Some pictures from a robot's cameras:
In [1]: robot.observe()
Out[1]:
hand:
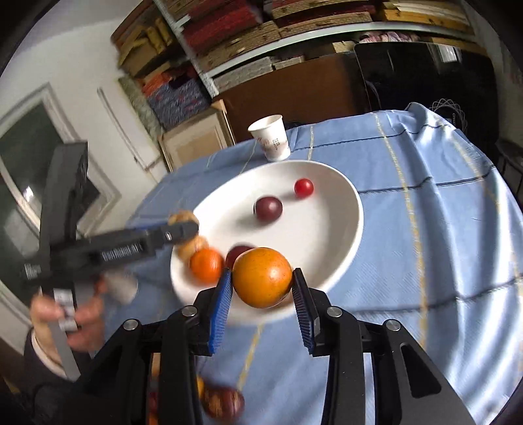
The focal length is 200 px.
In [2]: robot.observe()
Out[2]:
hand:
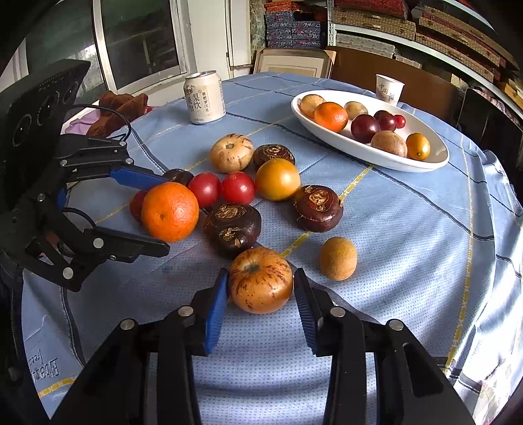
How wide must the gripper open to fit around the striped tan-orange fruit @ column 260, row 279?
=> ~0.035 m.
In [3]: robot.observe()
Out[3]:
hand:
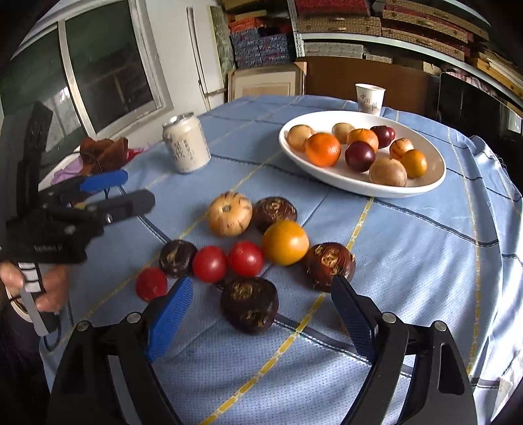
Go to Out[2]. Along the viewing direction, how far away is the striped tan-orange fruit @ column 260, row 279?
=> ~0.101 m.
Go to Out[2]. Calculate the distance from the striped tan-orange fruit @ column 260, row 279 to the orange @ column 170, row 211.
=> ~0.079 m.
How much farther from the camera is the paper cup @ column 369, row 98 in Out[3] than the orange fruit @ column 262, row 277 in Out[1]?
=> 0.236 m.
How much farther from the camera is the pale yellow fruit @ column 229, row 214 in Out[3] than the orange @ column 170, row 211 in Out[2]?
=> 0.053 m.
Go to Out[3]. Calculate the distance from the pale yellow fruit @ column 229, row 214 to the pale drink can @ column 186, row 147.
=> ~0.163 m.
